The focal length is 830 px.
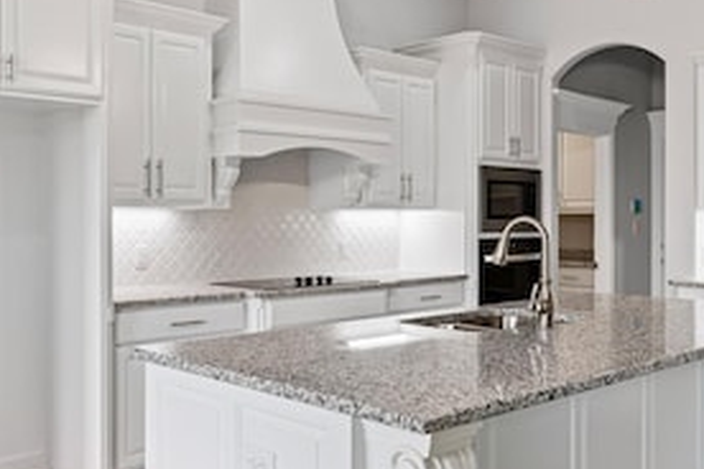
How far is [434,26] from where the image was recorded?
6.35m

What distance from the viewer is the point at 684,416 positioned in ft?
11.8

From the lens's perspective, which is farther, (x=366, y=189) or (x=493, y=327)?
(x=366, y=189)

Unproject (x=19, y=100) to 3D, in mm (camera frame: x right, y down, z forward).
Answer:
(-1479, -594, 3560)

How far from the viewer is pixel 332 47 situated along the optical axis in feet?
16.2

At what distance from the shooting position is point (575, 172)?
29.5 ft

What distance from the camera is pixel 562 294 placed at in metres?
4.05

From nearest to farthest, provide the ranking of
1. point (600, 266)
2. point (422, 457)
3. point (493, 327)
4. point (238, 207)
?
1. point (422, 457)
2. point (493, 327)
3. point (238, 207)
4. point (600, 266)

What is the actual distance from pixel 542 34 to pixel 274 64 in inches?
96.9

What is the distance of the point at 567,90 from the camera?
7253 millimetres

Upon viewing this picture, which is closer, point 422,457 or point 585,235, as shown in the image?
point 422,457

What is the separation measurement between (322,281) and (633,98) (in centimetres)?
431

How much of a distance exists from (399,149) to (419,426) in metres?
4.09

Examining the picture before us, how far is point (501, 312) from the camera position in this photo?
3.33m

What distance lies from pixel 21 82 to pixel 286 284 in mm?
1920

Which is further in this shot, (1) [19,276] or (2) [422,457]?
(1) [19,276]

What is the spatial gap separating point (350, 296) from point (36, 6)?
2.33 metres

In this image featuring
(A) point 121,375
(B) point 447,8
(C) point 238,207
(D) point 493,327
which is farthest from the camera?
(B) point 447,8

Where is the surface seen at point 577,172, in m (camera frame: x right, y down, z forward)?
(2.34, -0.66, 8.99)

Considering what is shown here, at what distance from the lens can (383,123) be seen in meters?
5.12

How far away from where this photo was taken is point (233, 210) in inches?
196

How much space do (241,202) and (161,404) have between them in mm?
2796

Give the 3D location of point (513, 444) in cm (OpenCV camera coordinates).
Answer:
(48, 64, 259)
